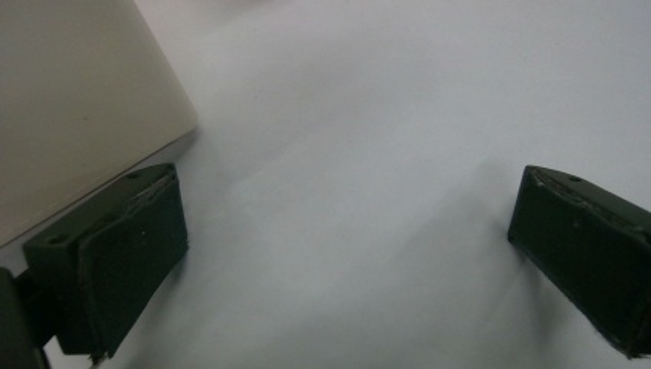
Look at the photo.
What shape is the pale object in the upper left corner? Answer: It looks boxy, with straight edges and a corner.
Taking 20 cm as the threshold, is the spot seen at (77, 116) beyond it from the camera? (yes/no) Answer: No
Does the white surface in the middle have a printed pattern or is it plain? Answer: Plain, with faint shadows
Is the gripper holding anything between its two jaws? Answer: No, there is nothing between the jaws.
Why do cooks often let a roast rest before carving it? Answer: Resting lets the meat hold on to more of its juices when it is cut.
